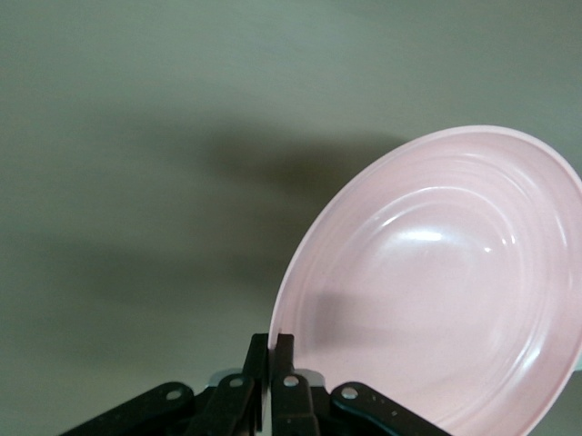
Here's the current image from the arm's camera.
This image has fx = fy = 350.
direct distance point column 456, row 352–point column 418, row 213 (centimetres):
8
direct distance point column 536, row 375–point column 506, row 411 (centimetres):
3
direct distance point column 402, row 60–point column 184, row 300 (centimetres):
28
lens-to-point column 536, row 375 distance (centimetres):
20
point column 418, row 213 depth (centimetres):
19
